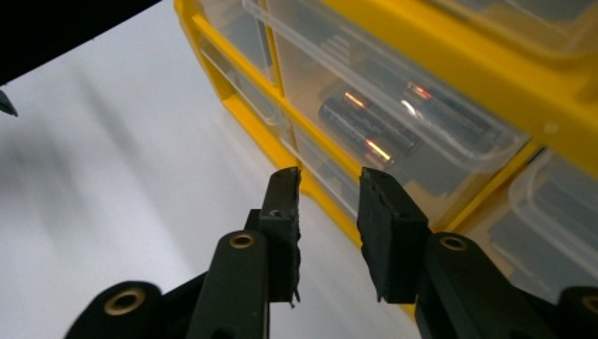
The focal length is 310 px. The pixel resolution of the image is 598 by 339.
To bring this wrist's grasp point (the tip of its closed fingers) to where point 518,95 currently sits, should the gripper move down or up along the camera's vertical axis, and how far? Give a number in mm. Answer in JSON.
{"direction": "up", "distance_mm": 22}

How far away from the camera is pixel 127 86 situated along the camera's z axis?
0.40m

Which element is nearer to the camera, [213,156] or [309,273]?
[309,273]

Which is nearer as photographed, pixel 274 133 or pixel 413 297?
pixel 413 297

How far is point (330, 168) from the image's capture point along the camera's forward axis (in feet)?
0.60

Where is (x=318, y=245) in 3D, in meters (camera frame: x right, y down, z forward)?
(0.017, 0.066, 0.268)

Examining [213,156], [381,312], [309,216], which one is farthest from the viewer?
[213,156]

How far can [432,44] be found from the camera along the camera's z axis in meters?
0.07

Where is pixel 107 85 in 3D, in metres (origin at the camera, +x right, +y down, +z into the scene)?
(-0.251, -0.110, 0.400)

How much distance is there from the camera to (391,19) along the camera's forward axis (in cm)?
8.1

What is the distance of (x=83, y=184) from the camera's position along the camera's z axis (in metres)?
0.33

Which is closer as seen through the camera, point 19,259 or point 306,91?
point 306,91

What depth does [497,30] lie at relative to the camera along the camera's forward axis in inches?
2.64

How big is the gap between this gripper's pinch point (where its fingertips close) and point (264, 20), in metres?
0.09

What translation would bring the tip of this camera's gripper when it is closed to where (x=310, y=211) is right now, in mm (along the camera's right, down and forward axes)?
(2, 32, 171)

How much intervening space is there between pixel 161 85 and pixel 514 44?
39.9 cm

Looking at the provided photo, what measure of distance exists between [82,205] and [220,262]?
32.9 cm

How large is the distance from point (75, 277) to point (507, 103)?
0.35 meters

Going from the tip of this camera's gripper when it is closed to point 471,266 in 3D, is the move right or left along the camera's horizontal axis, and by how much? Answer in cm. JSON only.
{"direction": "right", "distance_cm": 2.7}

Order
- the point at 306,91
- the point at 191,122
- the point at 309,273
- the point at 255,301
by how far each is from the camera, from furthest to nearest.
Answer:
the point at 191,122
the point at 309,273
the point at 306,91
the point at 255,301

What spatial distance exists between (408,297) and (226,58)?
21.1cm

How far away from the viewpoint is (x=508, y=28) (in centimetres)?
6.6

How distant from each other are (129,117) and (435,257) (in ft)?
1.28

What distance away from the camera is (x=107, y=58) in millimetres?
427

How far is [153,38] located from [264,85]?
0.33 metres

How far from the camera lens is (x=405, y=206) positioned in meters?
0.08

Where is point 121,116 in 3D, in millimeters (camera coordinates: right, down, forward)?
(-215, -64, 371)
